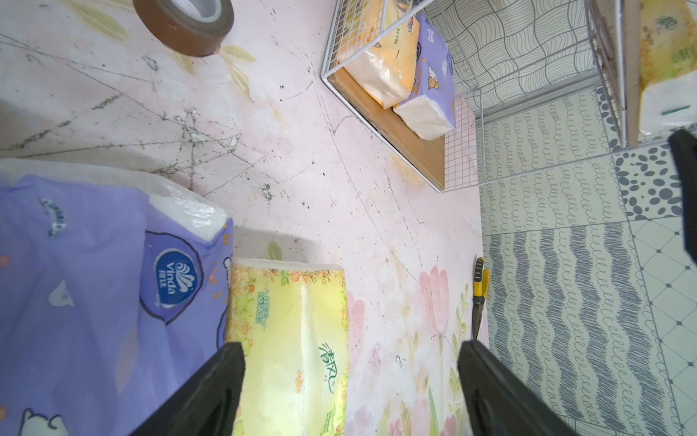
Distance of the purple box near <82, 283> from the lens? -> approximately 106 mm
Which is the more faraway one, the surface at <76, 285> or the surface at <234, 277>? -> the surface at <234, 277>
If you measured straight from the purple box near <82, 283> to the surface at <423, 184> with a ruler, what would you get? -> approximately 420 mm
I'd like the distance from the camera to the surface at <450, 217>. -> approximately 512 mm
